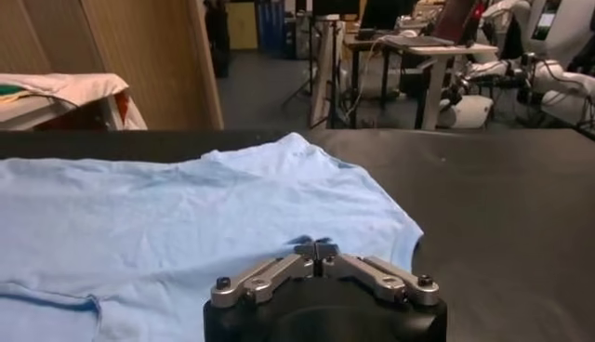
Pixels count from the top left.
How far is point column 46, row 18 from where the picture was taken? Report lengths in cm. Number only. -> 163.0
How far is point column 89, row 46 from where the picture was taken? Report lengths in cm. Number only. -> 157.0
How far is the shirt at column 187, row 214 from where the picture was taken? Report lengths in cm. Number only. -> 33.2
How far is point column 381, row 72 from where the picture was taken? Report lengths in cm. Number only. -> 367.9
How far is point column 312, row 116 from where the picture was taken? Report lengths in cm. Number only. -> 260.8
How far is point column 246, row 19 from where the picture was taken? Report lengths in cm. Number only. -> 614.7
